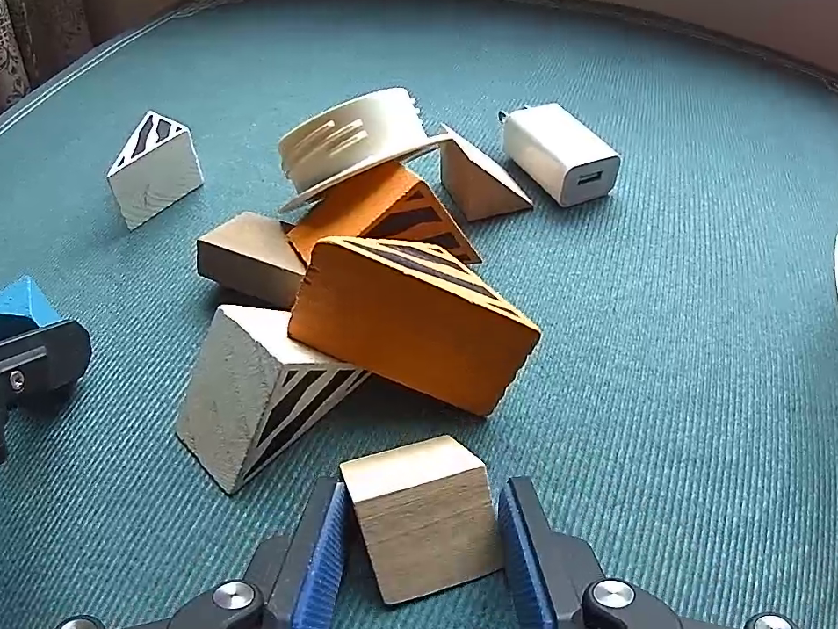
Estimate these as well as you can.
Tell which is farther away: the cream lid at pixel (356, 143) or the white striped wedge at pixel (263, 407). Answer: the cream lid
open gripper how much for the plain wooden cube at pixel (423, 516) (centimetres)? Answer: about 3.0 cm
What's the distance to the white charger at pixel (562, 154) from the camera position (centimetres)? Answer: about 19.0 cm
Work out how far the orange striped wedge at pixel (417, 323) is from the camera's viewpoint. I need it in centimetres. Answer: about 13.2 cm
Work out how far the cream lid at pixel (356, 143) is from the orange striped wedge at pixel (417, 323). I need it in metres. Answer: about 0.065 m
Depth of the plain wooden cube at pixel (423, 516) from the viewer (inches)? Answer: about 4.4 in
